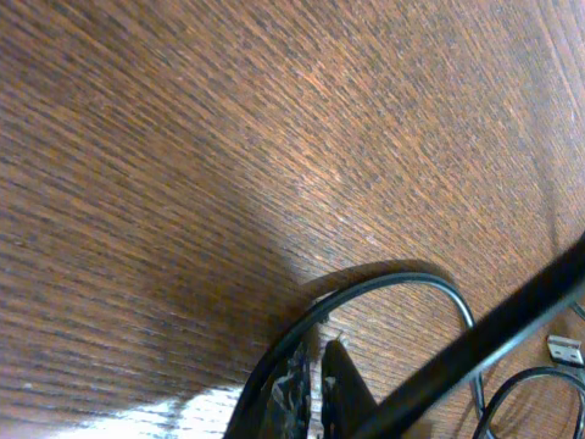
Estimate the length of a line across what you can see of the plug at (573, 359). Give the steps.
Actual span ≈ 1.3 cm
Endpoints: (558, 367), (584, 354)
Span in the image = √((584 − 558)² + (367 − 354)²) = 29 px
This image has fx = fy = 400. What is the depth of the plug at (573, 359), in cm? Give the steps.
Depth = focal length × actual span ÷ span in the image = 400 × 1.3 ÷ 29 = 17.9 cm
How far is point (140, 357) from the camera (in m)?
0.076
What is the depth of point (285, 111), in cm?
7.9
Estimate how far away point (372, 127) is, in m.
0.091
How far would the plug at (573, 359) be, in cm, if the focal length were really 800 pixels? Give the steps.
Depth = focal length × actual span ÷ span in the image = 800 × 1.3 ÷ 29 = 35.9 cm
